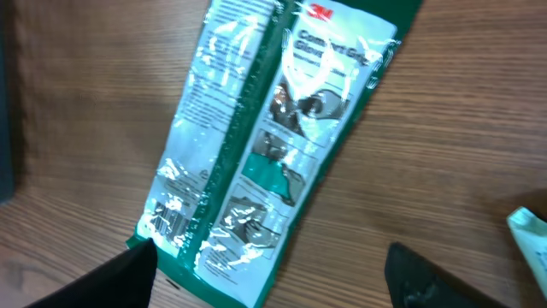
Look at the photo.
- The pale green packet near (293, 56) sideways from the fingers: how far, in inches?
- Approximately 0.6 inches right.
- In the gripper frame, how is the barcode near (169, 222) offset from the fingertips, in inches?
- Move 3.6 inches left, 3.5 inches down and 5.0 inches forward.
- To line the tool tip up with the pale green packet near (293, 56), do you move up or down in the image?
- Should be up.
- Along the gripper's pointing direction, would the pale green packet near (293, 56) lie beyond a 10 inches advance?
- No
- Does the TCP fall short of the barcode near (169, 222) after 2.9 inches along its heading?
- Yes
